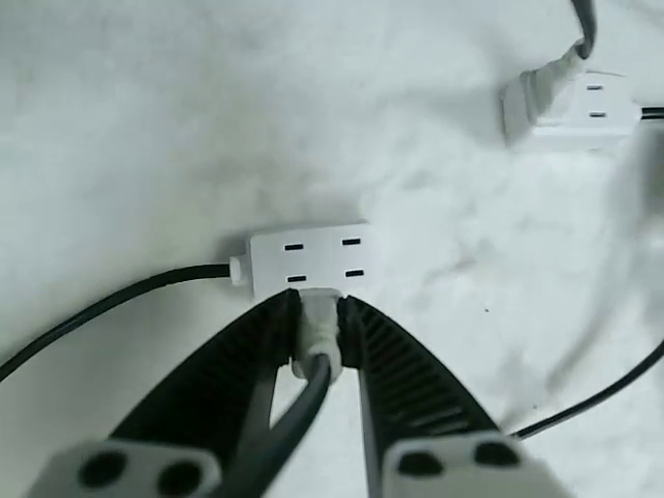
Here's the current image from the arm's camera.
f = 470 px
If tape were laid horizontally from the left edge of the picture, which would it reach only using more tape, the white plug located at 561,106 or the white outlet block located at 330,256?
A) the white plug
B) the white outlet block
A
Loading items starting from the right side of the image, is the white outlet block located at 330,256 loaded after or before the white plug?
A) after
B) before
A
